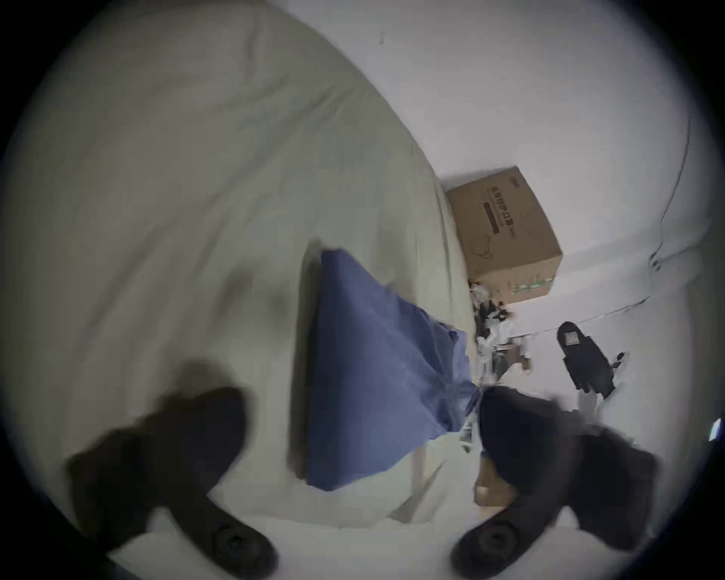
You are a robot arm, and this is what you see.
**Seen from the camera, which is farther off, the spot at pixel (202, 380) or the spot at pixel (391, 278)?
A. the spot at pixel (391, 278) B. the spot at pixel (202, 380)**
A. the spot at pixel (391, 278)

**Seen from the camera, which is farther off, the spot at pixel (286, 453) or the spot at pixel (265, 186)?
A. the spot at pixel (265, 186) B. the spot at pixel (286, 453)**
A. the spot at pixel (265, 186)

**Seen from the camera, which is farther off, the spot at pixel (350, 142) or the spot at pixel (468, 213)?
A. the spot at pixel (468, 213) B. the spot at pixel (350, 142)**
A. the spot at pixel (468, 213)

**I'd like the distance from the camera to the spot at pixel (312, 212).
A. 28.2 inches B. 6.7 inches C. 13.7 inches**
B. 6.7 inches

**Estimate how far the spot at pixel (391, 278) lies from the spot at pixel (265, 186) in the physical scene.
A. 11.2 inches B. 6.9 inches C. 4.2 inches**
B. 6.9 inches

